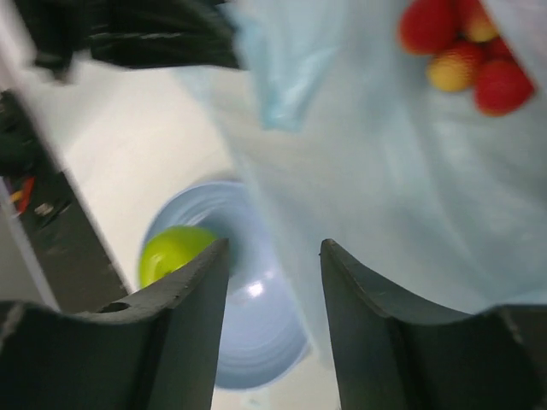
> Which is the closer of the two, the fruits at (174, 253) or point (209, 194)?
The fruits at (174, 253) sits closer.
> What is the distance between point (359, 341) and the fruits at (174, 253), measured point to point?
roughly 227 mm
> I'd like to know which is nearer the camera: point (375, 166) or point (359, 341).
Point (359, 341), it seems.
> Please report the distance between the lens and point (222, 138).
Close to 345 mm.
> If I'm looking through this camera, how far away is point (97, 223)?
Roughly 418 mm.
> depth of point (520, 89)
Estimated at 207 mm.
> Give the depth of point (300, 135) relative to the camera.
Point (300, 135) sits about 312 mm away.
